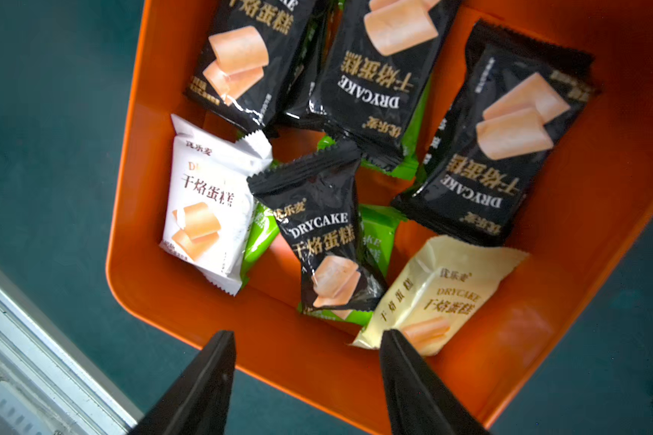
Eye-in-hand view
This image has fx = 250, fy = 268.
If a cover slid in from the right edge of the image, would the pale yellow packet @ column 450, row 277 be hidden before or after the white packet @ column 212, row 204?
before

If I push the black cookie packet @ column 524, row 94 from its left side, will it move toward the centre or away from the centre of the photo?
away from the centre

